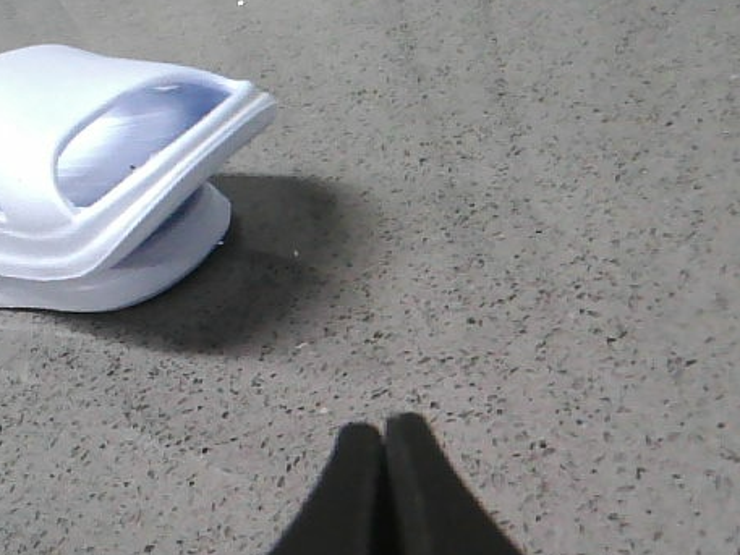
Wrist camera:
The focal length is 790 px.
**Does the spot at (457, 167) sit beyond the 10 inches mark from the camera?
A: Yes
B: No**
A

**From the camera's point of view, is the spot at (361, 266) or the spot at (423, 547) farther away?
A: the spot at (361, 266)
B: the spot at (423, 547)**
A

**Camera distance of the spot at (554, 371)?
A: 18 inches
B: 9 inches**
B

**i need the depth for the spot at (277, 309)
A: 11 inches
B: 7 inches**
A

